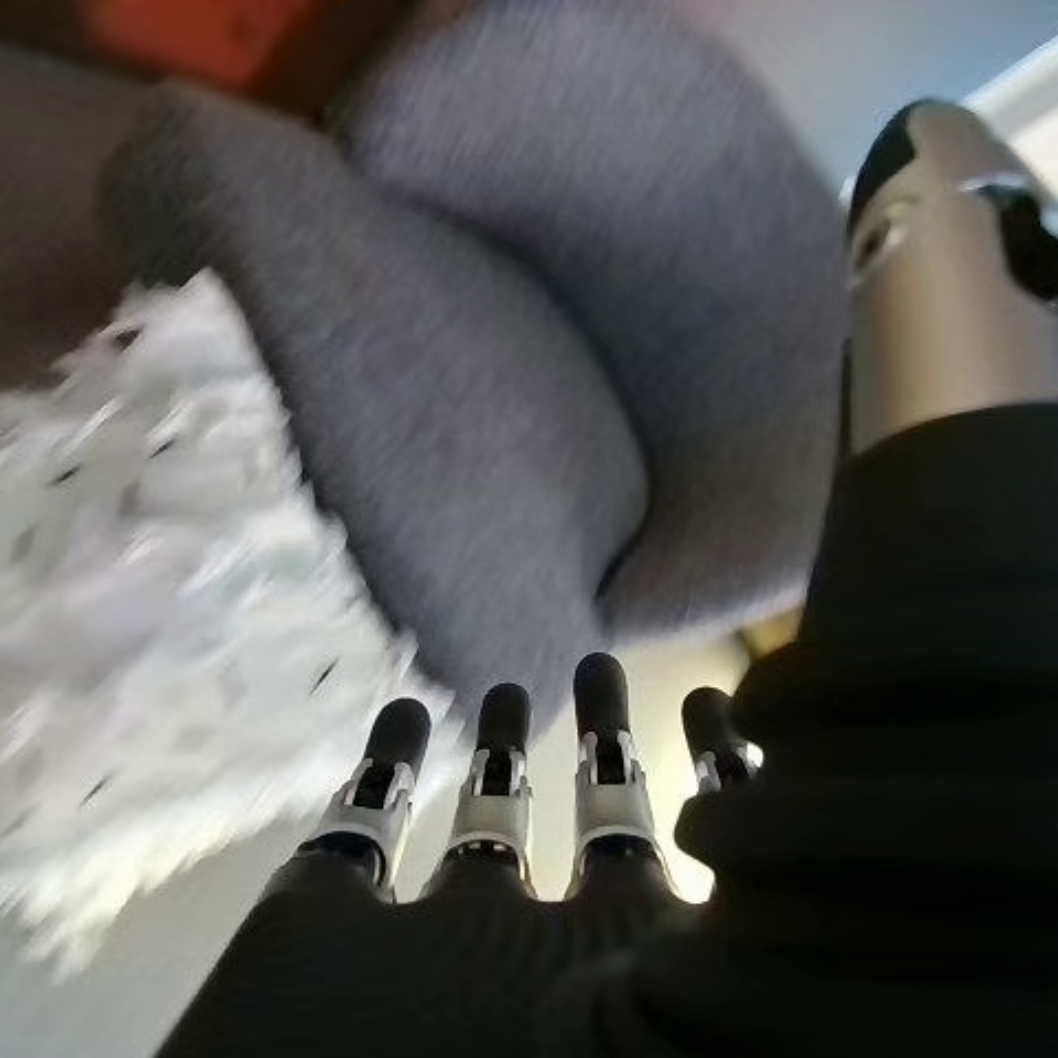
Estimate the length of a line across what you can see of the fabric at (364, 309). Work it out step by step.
Actual size ≈ 59.9 cm
Edge pixels: (211, 94), (601, 640)
Apparent size = √((601 − 211)² + (640 − 94)²) = 671 px
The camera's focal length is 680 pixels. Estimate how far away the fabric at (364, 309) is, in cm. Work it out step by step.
Distance = focal length × actual size / apparent size = 680 × 59.9 / 671 = 60.7 cm
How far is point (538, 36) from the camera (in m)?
0.700
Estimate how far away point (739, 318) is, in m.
0.981
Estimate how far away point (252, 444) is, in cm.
51.0
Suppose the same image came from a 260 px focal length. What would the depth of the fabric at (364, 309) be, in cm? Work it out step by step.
Distance = focal length × actual size / apparent size = 260 × 59.9 / 671 = 23.2 cm
